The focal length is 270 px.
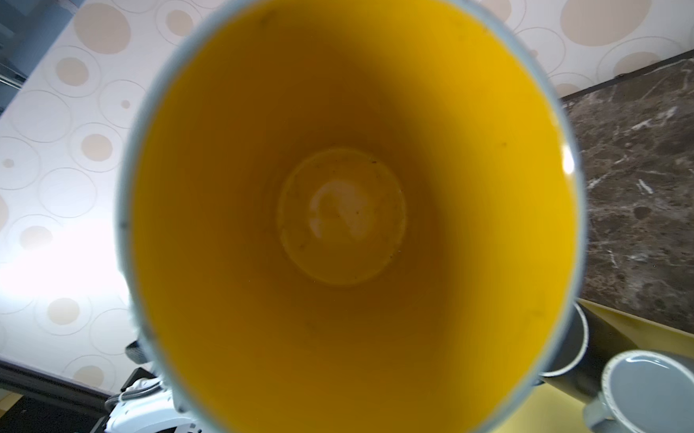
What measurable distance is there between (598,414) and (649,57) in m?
0.508

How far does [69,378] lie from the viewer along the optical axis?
624mm

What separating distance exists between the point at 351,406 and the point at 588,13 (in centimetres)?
61.1

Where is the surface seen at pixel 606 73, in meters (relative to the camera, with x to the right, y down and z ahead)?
(0.460, -0.238, 0.452)

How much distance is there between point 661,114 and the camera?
0.341m

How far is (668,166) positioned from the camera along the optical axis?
0.307 m

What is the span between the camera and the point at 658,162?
31.7 centimetres

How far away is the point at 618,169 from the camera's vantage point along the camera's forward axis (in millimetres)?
355

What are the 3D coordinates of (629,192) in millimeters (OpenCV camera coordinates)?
(364, -30, 330)

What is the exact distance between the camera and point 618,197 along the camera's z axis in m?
0.339

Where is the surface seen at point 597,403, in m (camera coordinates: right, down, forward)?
(0.200, 0.140, 0.207)

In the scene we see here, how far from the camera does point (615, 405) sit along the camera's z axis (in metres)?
0.183

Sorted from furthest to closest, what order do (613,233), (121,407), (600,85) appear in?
(600,85)
(121,407)
(613,233)

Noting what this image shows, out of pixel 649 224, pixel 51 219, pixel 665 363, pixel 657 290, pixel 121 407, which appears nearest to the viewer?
pixel 665 363

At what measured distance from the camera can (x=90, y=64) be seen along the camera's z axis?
1.994ft

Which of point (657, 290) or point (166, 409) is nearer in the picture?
point (657, 290)

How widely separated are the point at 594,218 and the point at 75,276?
996 millimetres

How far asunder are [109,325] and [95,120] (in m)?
0.443

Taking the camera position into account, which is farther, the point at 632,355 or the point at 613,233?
the point at 613,233

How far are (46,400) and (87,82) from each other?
653 mm

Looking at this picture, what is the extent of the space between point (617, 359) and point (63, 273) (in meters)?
0.936

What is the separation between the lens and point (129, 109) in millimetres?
631

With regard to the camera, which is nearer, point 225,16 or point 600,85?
point 225,16
